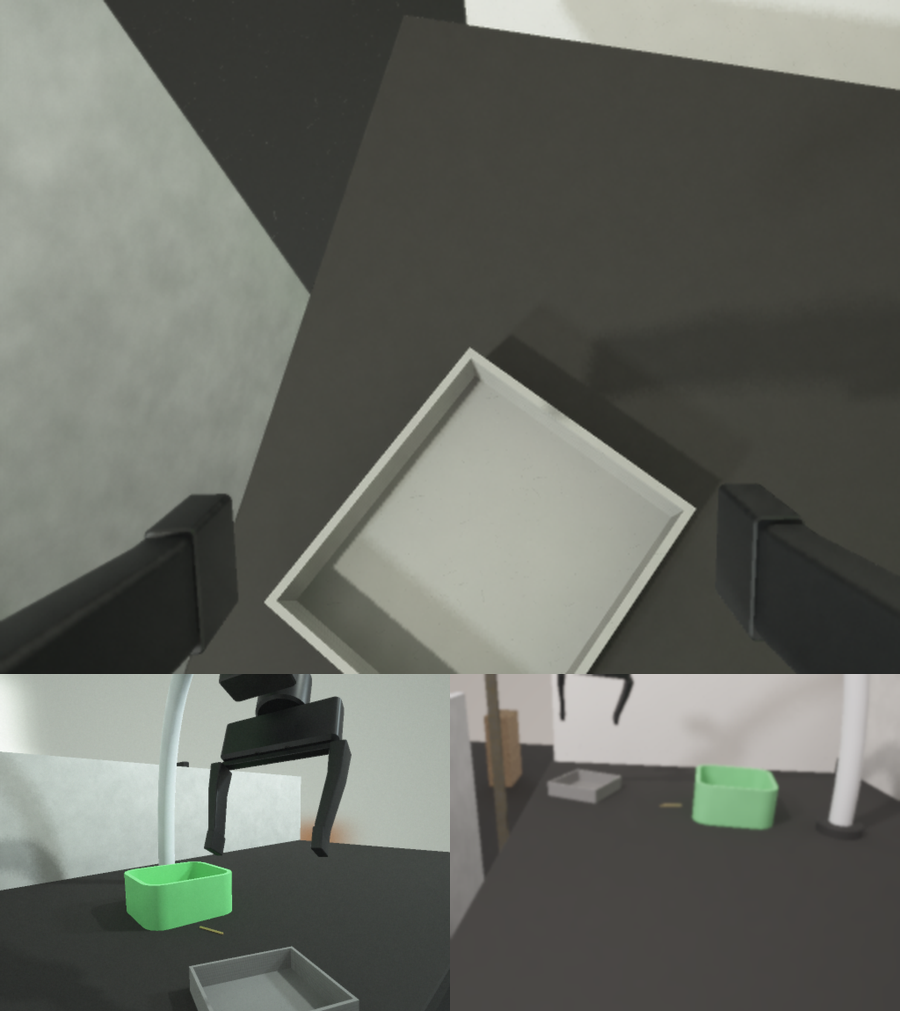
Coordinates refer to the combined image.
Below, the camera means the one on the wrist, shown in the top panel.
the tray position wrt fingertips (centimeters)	right by 0, down by 6, forward by 14
